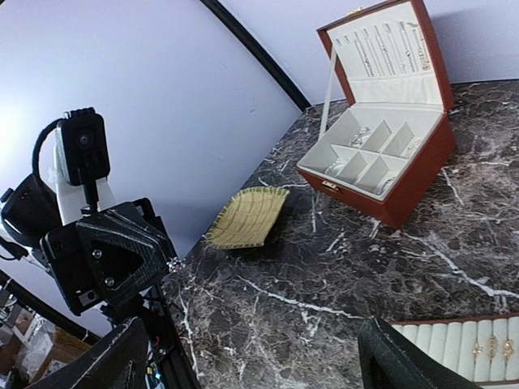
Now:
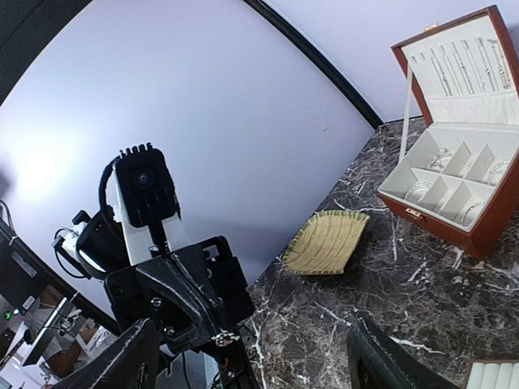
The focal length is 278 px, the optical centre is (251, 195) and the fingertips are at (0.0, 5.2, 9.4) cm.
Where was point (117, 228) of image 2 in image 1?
[48, 192]
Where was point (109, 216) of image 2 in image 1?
[40, 181]
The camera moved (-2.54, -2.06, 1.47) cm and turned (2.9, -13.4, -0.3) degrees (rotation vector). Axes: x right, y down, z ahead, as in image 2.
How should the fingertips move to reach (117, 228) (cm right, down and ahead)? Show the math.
Match in image 1: (48, 192)
Lens distortion: too large to triangulate
Depth by eye ≈ 23.3 cm
Right of the camera ≈ -12.2 cm
Down from the camera ≈ 3.1 cm
Offset = (right, down, depth) − fingertips = (-12.2, 3.1, 23.3) − (0.0, 5.2, 9.4) = (-12.2, -2.1, 13.9) cm
Between the fingers? no
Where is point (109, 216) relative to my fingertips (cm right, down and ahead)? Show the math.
Match in image 1: (40, 181)
Lens distortion: too large to triangulate
Depth by eye ≈ 22.5 cm
Right of the camera ≈ -12.6 cm
Down from the camera ≈ 1.9 cm
Offset = (right, down, depth) − fingertips = (-12.6, 1.9, 22.5) − (0.0, 5.2, 9.4) = (-12.6, -3.3, 13.1) cm
Between the fingers? no
